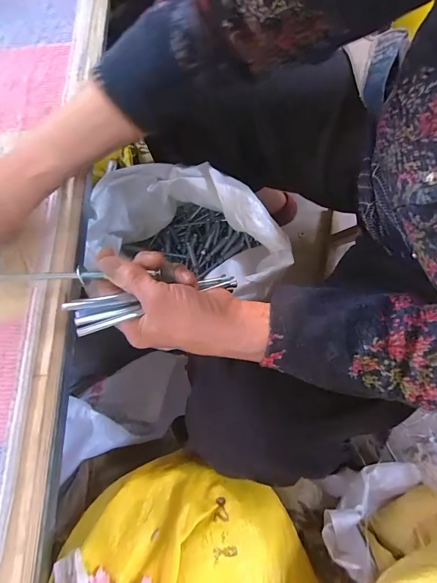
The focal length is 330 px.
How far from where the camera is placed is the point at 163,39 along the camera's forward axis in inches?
9.59

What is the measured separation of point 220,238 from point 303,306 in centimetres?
37.7

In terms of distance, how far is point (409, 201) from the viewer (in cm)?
23.7

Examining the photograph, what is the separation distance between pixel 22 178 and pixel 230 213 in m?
0.253

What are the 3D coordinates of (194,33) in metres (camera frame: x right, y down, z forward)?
(-0.017, -0.190, 0.236)

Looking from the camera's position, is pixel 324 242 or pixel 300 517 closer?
pixel 300 517

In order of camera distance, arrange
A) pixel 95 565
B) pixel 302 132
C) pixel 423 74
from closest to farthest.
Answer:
1. pixel 423 74
2. pixel 95 565
3. pixel 302 132

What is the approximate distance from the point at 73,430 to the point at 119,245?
287 millimetres

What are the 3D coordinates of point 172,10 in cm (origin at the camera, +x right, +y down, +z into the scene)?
(-3.4, -20.8, 23.6)

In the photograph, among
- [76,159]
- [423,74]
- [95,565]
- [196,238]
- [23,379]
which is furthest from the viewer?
[196,238]

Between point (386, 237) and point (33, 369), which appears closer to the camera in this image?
point (33, 369)

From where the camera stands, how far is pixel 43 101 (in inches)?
14.00

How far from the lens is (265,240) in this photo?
17.27 inches

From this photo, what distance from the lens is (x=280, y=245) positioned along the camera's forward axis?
1.427 ft

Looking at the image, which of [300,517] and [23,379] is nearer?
[23,379]

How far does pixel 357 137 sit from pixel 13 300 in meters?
0.419

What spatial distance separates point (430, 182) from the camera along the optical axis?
221 millimetres

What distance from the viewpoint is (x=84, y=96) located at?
0.260 m

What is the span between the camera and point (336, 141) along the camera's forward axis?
405 millimetres

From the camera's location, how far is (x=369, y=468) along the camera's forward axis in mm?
451

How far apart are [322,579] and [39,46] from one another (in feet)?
2.219

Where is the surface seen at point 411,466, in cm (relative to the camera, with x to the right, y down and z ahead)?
(24.9, 22.3, 43.4)

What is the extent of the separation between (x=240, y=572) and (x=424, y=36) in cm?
46.1
